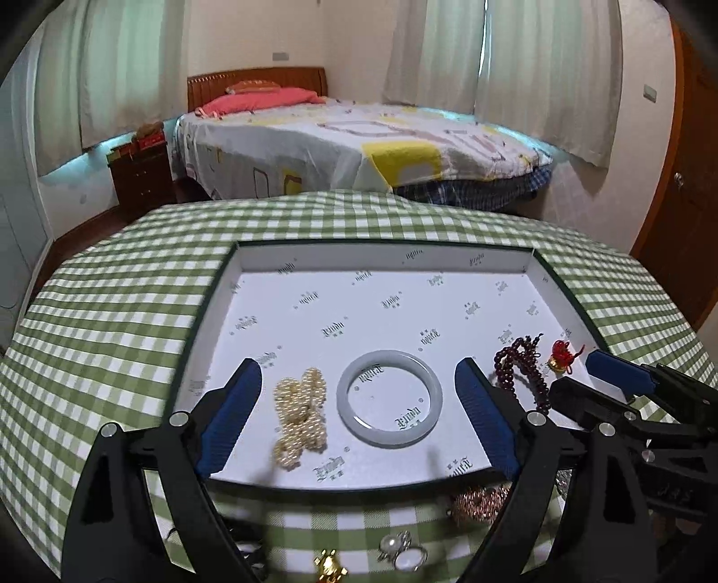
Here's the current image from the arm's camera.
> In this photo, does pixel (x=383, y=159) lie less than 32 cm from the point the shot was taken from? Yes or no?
No
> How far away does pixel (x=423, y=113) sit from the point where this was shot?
Approx. 143.4 cm
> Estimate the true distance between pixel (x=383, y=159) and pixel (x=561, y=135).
Approx. 139.4 cm
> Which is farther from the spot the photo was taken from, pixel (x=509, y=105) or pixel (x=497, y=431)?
Pixel (x=509, y=105)
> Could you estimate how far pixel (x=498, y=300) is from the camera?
Approx. 25.3 cm
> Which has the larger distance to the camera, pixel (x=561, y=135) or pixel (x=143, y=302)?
Pixel (x=561, y=135)
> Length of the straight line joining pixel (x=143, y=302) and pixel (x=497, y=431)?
Approx. 30.7 cm
